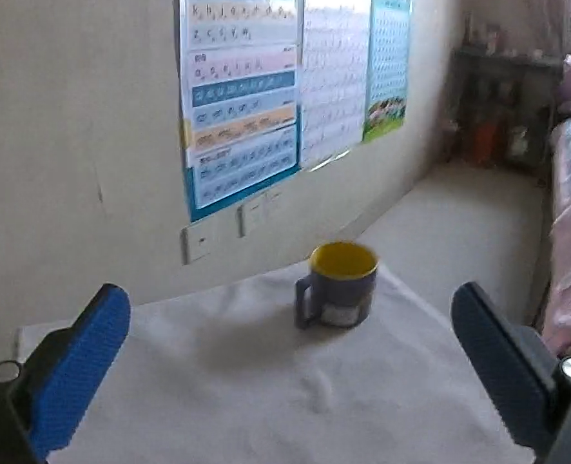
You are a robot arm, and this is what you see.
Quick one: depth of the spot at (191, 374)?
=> 16.4 inches, roughly.
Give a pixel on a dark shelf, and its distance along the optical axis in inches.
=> (499, 106), 84.3 inches
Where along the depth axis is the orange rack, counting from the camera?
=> I can't find the orange rack in this picture.
